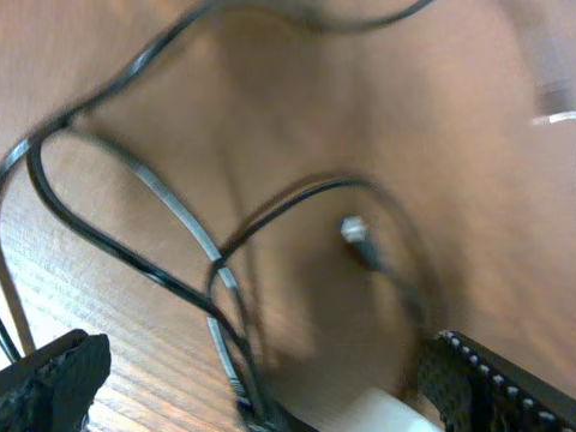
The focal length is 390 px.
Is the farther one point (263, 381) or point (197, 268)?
point (263, 381)

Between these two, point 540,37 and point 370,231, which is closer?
point 370,231

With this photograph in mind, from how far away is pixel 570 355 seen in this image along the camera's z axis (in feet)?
1.25

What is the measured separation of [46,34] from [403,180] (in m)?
0.22

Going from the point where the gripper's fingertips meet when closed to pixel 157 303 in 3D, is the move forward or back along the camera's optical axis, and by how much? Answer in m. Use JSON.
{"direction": "forward", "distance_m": 0.106}

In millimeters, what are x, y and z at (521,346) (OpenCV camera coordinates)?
(201, 113, 345)

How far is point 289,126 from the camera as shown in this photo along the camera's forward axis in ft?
0.75

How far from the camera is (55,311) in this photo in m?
0.18

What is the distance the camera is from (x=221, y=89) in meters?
0.21

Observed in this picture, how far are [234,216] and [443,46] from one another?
19.2 cm

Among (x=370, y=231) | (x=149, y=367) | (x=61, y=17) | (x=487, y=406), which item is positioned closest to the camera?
(x=487, y=406)

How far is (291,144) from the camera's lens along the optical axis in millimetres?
229

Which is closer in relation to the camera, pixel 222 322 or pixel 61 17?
pixel 61 17

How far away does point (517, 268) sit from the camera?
334 mm

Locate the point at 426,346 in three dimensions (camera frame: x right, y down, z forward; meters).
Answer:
(0.100, 0.094, 0.286)

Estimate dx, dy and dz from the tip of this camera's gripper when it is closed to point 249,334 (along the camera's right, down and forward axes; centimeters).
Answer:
(-1.7, 3.5, 13.1)

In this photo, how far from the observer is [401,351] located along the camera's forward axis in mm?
282

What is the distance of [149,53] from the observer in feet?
0.62

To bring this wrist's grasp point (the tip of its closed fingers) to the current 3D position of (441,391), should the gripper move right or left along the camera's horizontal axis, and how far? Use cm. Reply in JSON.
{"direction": "right", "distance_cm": 4.3}

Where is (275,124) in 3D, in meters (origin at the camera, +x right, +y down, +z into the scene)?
(-0.008, -0.052, 0.223)

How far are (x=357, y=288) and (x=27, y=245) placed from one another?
19.0cm

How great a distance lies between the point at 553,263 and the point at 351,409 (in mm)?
231

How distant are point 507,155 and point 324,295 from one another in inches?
7.55

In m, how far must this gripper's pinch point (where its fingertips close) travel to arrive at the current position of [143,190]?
0.13

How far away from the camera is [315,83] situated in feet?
0.76

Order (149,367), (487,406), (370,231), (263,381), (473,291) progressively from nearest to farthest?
(487,406) < (149,367) < (263,381) < (370,231) < (473,291)

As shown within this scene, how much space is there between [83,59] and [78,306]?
11.8 centimetres
